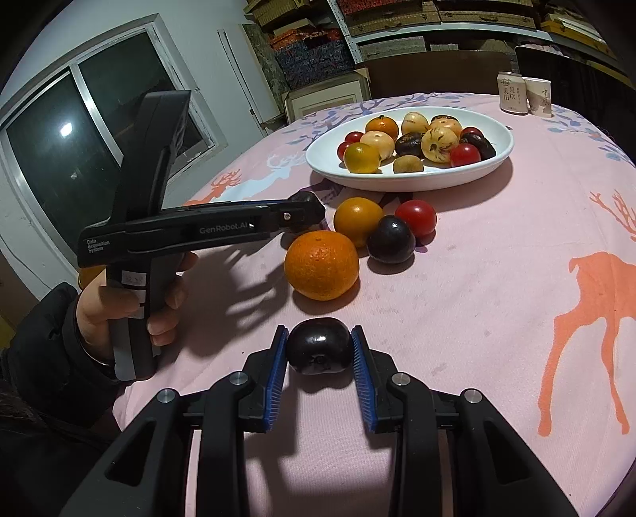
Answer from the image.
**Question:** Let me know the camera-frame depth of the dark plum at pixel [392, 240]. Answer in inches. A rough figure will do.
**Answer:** 6 in

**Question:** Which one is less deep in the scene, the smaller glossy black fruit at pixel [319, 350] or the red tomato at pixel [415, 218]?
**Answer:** the smaller glossy black fruit

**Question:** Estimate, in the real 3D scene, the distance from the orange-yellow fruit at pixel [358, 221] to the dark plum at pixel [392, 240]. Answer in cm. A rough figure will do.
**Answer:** 3 cm

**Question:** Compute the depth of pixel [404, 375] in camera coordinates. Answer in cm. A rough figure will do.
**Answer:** 8 cm

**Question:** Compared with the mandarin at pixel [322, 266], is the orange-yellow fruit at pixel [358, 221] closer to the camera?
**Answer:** no

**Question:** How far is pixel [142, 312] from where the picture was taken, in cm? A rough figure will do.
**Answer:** 14 cm

